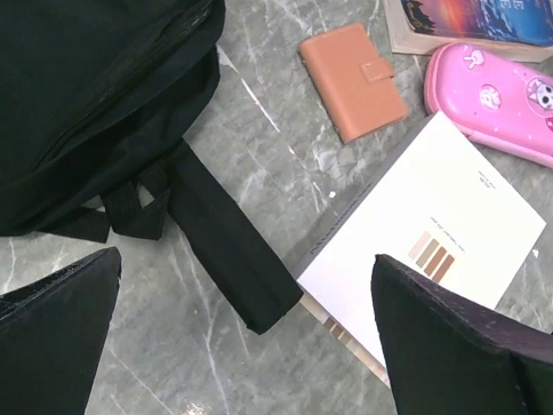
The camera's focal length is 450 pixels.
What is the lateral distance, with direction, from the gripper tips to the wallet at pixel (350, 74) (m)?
0.088 m to the right
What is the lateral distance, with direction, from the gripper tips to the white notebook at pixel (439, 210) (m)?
0.164 m to the right
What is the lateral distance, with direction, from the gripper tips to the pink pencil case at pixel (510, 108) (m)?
0.258 m to the right
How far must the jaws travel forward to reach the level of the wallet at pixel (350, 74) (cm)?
29.3 cm
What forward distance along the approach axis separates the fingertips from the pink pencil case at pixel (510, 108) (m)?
0.292 m
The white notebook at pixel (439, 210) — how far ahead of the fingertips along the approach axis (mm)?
175 mm
